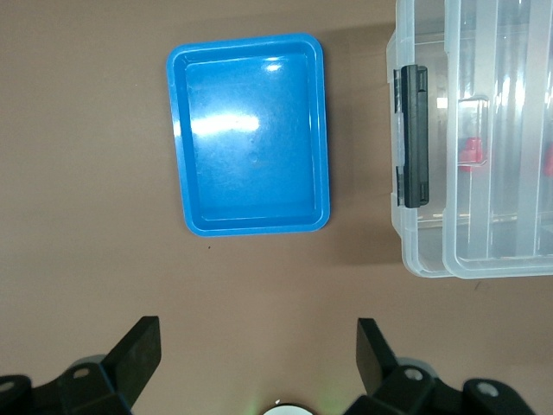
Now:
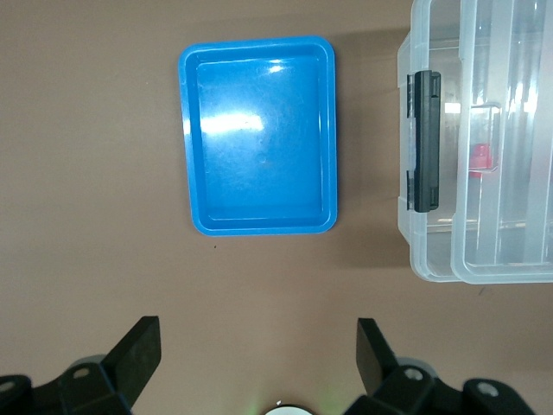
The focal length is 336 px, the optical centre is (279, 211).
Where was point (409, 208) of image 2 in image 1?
[400, 204]
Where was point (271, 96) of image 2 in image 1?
[261, 95]
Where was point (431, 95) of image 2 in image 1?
[418, 90]
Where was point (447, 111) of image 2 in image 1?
[439, 105]
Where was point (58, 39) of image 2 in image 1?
[46, 43]
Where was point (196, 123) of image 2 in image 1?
[186, 124]
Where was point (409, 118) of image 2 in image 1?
[396, 113]
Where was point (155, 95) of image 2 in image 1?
[144, 97]
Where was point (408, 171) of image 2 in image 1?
[397, 167]
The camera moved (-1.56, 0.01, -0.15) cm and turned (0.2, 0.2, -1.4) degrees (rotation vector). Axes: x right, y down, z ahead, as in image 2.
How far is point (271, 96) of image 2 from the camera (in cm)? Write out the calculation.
Match in image 1: (261, 95)
Lens distortion: small
Without the rotation = (261, 95) rotated by (-0.2, -0.2, 1.4) degrees = (263, 96)
Disparity in x = 263 − 271 = -8 px, too small to triangulate
Depth by eye ≈ 58.9 cm
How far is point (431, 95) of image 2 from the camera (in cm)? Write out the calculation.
Match in image 1: (418, 90)
Lens distortion: small
Without the rotation = (418, 90) rotated by (-0.2, -0.2, 1.4) degrees = (419, 95)
Disparity in x = 419 − 431 = -12 px
Pixels from centre = 419 − 279 = 140 px
Depth = (focal length × move right − pixels from centre × move ahead) ÷ disparity = (336 × (-1.56) − 140 × (-0.15)) ÷ (-12) = (-524.16 − (-21)) ÷ (-12) = -503.16 ÷ (-12) = 41.9 cm
